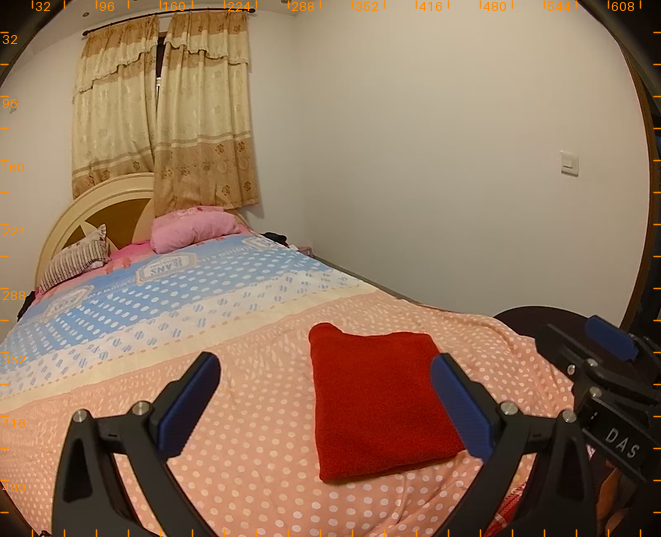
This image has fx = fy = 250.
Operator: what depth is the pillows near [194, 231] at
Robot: 1.326 m.
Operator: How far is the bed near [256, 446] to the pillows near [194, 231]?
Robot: 1.334 m.
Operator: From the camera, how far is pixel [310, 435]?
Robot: 0.296 m.
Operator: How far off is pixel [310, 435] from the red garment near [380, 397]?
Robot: 0.106 m.
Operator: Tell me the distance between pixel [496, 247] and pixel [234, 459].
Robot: 1.327 m.
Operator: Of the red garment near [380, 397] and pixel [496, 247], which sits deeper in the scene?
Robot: Pixel [496, 247].
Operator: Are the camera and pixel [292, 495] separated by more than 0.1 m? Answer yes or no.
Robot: Yes.
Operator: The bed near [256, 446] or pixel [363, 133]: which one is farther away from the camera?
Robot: Pixel [363, 133].
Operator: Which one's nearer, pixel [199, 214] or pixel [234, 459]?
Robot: Pixel [234, 459].
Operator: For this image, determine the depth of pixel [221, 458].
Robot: 0.257 m.
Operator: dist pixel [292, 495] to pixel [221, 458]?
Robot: 0.107 m.
